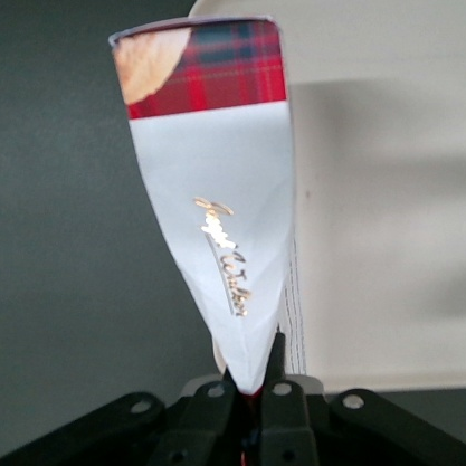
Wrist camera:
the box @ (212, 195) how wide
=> Approx. 3.9 cm
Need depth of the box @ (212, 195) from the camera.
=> Approx. 11.9 cm
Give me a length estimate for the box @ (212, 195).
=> Approx. 9.4 cm
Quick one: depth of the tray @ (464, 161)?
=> Approx. 27.6 cm
